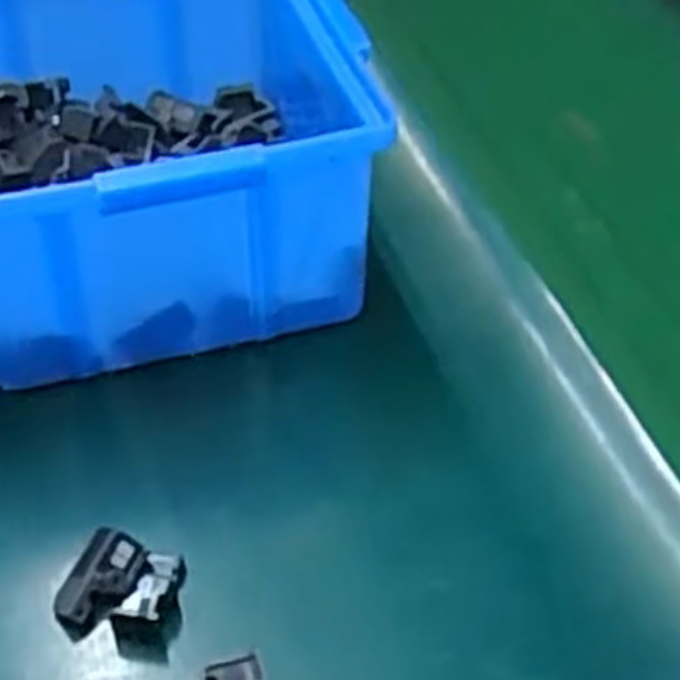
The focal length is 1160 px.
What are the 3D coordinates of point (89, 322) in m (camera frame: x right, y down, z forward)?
(-0.061, -0.004, 0.282)

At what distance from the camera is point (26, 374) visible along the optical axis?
0.952ft

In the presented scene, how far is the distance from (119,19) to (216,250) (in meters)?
0.112

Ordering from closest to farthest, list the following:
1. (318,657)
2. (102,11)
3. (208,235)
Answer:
(318,657), (208,235), (102,11)

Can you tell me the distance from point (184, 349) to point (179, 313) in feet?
0.044

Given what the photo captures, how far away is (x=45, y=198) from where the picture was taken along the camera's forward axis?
0.246 metres

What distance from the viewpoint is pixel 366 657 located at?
240 mm

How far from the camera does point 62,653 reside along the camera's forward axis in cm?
24.1

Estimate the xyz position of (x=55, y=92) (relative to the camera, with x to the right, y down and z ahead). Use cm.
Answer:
(-8.6, -7.5, 35.3)

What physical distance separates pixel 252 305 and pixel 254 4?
0.114 meters

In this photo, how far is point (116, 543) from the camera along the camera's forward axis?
0.818ft

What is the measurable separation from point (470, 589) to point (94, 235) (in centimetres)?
11.4

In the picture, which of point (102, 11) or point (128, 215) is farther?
point (102, 11)

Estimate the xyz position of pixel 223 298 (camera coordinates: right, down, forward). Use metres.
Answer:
(-0.029, -0.010, 0.287)

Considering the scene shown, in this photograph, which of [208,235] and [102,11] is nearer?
[208,235]

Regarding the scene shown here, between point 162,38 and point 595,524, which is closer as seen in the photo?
point 595,524

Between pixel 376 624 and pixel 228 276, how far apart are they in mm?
91

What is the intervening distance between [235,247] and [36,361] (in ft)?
0.193

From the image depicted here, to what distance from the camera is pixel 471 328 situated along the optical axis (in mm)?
309

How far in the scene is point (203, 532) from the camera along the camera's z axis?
10.34 inches

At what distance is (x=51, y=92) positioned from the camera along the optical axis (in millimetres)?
353

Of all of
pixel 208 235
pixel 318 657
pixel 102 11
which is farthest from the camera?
pixel 102 11

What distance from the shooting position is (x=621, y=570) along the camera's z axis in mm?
251
